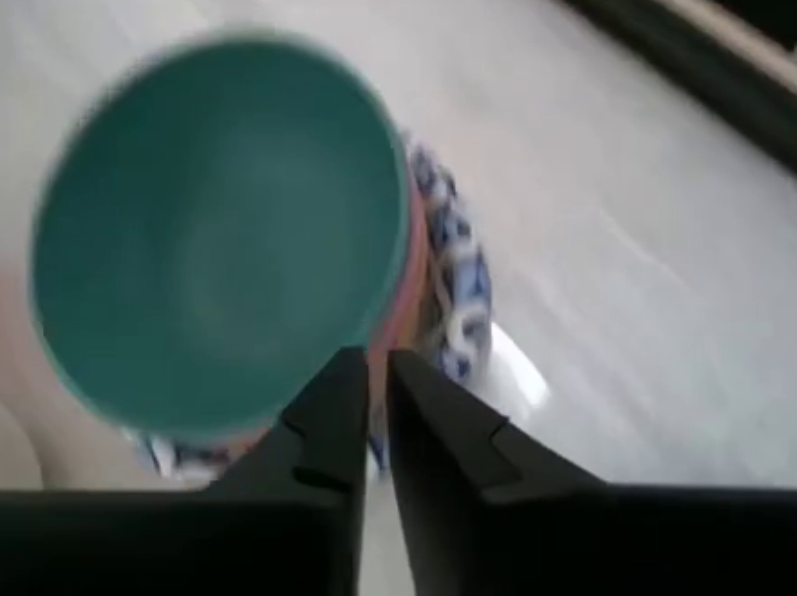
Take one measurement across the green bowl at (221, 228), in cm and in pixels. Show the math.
Physical size ≈ 14.2 cm
Edge pixels: (57, 365), (378, 104)
Size in the image = sqrt((378 - 57)^2 + (365 - 104)^2) = 414 px
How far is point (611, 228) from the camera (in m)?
0.289
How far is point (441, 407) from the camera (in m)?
0.077
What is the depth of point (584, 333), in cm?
27.6
